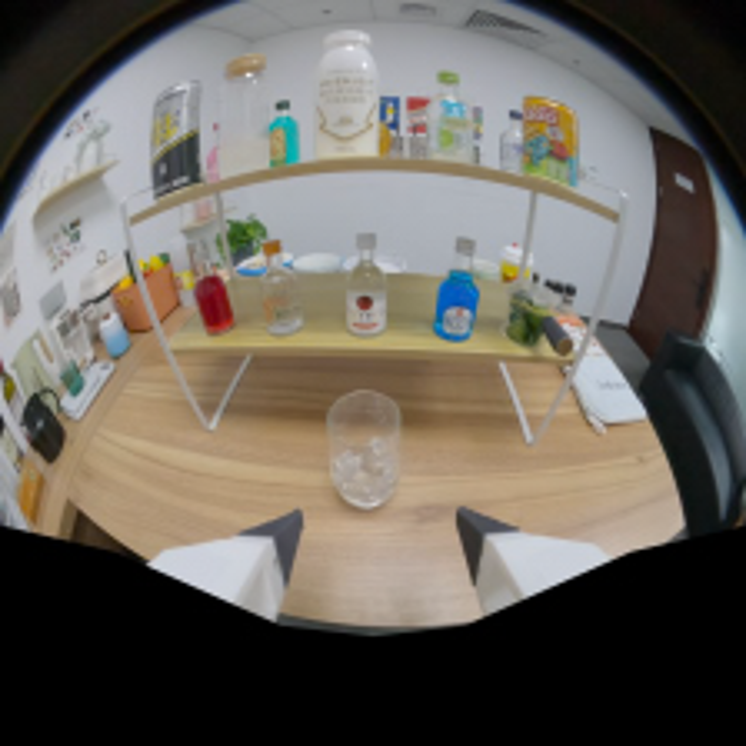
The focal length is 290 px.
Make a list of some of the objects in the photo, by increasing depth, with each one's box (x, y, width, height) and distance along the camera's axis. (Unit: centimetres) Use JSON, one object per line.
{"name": "clear glass bottle", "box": [346, 233, 40, 103], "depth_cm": 24.8}
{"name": "blue liquid bottle", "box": [433, 236, 47, 107], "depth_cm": 25.2}
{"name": "clear glass bottle", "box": [260, 240, 43, 96], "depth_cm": 25.9}
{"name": "red liquid bottle", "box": [190, 243, 43, 93], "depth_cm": 26.5}
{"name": "clear glass cup", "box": [326, 390, 74, 120], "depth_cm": 29.0}
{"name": "two-tier wooden shelf rack", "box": [120, 157, 509, 286], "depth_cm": 34.7}
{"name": "green potted plant", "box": [216, 213, 50, 50], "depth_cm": 123.8}

